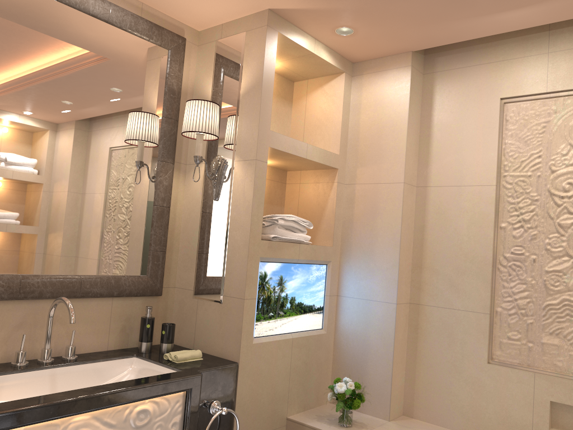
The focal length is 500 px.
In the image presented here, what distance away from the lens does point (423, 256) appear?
269cm

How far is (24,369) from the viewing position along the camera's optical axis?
1.85 meters

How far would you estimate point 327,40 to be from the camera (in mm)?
2632

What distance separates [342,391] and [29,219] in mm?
1598

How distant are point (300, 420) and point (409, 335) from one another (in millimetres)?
740

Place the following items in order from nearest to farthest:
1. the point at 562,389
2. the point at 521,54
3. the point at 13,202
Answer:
1. the point at 13,202
2. the point at 562,389
3. the point at 521,54

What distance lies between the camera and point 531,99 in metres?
2.44

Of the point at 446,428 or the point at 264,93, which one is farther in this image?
the point at 446,428

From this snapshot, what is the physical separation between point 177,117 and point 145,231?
0.59 meters

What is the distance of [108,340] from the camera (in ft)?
7.44

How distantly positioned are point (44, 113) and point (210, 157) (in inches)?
30.4

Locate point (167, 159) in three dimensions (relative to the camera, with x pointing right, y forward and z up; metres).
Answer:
(-0.59, 2.45, 0.28)

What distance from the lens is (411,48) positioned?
266cm

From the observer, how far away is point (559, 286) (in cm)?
229

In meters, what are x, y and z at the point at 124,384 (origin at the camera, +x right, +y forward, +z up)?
(-0.57, 1.75, -0.60)

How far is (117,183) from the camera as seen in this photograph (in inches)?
89.2

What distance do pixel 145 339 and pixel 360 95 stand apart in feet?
5.77

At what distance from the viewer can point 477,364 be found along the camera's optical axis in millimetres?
2454

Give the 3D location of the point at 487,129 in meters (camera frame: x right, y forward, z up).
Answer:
(1.03, 2.54, 0.44)

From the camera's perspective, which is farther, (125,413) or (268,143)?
(268,143)

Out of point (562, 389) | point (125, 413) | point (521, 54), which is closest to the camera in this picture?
point (125, 413)

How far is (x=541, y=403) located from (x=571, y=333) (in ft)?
1.15
